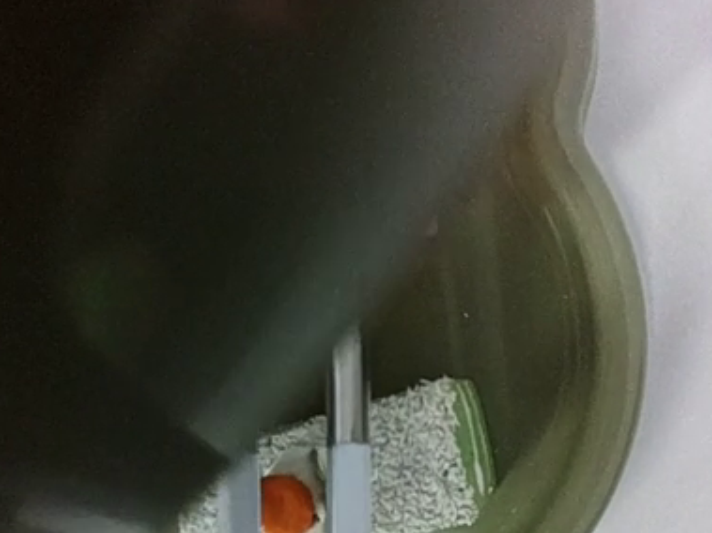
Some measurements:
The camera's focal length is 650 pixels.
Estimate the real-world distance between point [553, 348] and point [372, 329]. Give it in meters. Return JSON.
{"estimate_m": 0.043}
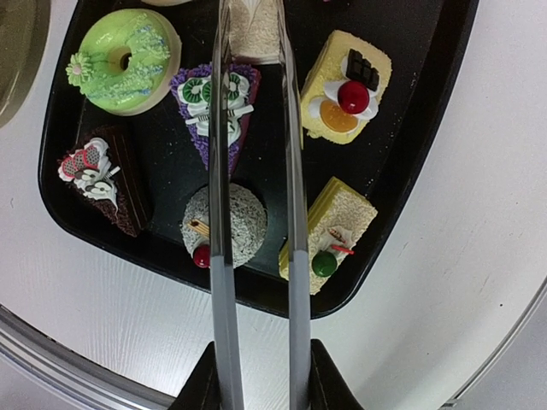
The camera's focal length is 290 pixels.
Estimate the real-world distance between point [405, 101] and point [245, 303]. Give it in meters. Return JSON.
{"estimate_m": 0.170}
